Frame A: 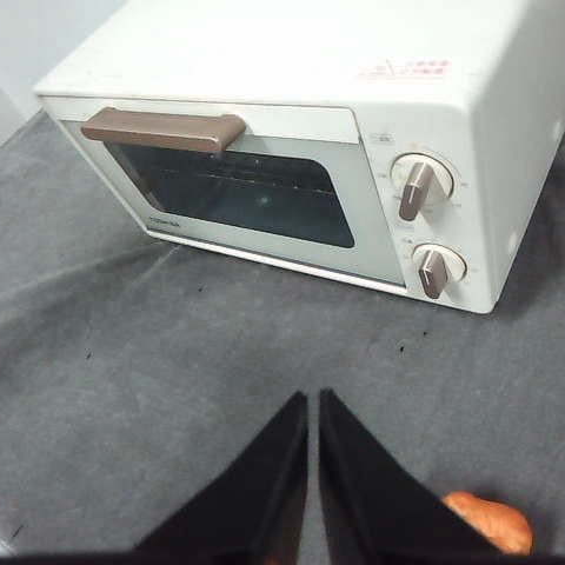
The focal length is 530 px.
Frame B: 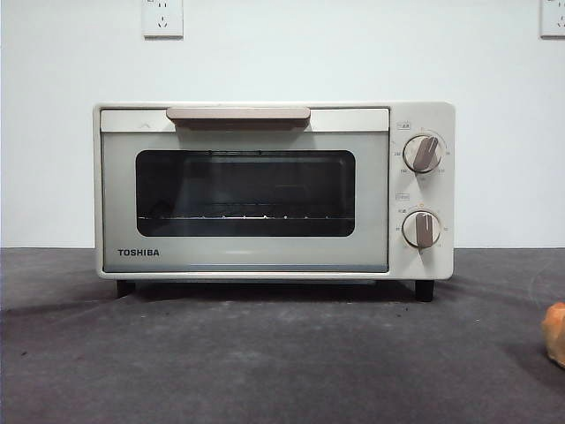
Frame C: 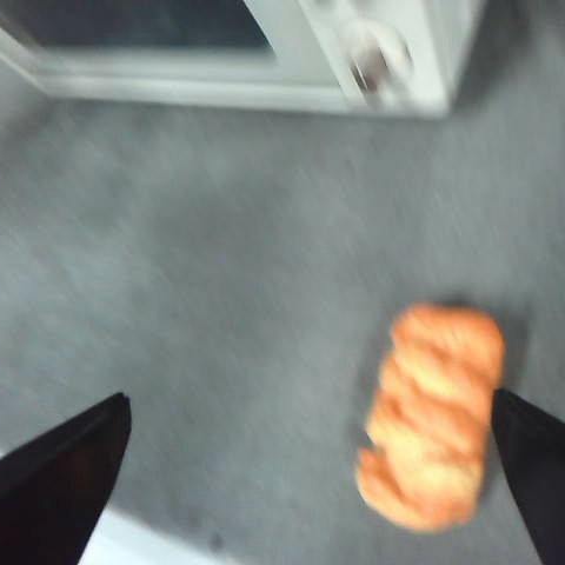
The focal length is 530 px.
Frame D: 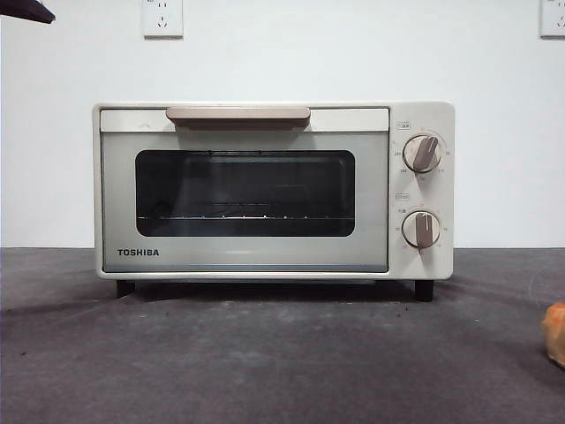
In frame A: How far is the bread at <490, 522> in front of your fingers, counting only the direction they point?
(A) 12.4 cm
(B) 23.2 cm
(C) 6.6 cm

(A)

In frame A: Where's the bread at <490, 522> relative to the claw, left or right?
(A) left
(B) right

(B)

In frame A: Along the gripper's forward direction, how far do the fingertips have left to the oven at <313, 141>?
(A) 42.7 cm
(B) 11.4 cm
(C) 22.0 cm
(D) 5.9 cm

(C)

